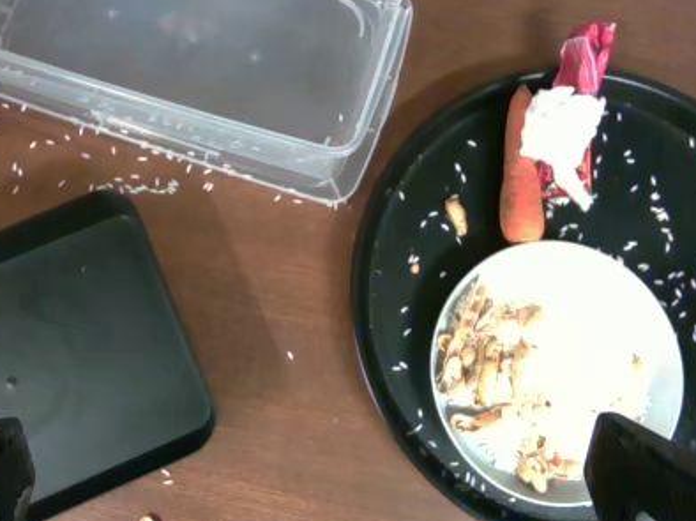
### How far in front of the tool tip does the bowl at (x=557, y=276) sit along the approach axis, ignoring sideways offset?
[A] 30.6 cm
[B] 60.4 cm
A

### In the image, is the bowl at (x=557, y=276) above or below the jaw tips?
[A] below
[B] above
B

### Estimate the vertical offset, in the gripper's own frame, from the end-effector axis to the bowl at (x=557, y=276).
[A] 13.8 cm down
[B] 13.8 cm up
A

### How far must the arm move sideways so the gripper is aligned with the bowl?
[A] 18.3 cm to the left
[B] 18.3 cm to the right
B

